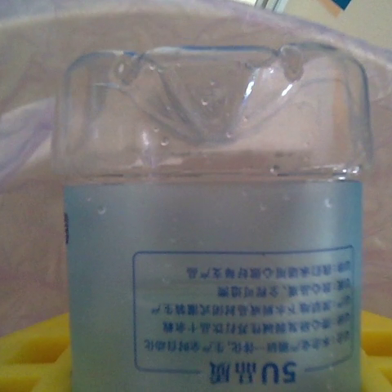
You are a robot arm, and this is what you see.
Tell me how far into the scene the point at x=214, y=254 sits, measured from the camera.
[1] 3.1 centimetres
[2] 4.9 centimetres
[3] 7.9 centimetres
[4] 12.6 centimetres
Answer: 2
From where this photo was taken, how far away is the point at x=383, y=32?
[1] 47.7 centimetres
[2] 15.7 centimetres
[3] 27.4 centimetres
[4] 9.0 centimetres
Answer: 1
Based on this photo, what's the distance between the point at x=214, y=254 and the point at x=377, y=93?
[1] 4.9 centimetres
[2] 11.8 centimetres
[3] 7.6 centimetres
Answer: 2
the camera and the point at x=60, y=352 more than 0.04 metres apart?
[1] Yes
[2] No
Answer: 1
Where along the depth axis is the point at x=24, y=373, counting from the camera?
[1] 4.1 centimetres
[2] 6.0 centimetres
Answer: 2
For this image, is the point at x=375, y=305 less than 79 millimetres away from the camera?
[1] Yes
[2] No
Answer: 2
